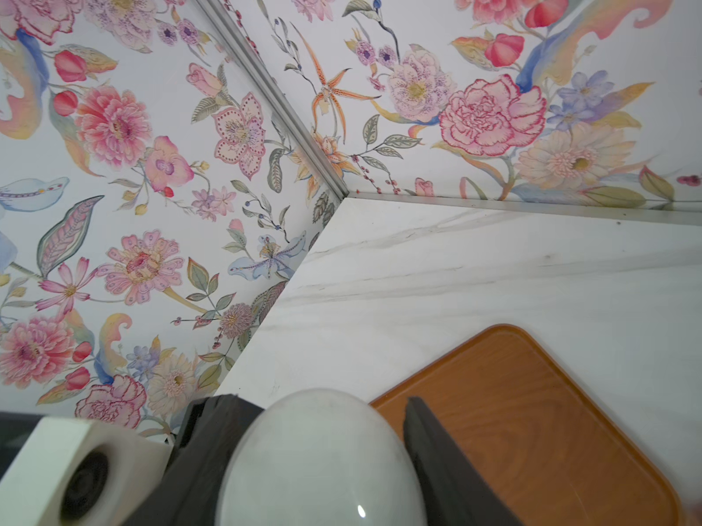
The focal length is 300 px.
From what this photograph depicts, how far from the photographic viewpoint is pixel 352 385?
1.692ft

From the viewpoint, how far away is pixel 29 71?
1.360 feet

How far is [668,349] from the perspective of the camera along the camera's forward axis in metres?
0.353

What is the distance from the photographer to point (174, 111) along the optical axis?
0.569 m

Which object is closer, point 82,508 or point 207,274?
point 82,508

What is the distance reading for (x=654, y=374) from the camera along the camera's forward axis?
347 mm

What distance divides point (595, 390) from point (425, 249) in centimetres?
31.1

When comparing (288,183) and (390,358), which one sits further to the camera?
(288,183)

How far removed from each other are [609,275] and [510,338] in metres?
0.141

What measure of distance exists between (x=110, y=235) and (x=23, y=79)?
0.260 m

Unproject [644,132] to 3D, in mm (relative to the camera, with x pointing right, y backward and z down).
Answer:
(350, -386, -147)

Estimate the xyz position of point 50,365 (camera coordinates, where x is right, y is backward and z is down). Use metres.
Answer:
(-0.568, -0.507, 0.182)

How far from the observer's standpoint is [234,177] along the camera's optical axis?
0.684 m

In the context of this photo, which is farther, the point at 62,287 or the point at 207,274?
the point at 207,274

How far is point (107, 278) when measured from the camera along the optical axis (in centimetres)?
54.3

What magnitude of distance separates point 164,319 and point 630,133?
0.848 meters

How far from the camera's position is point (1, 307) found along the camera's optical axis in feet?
1.459

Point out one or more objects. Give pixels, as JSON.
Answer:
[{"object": "whitish lid", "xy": [321, 454]}]
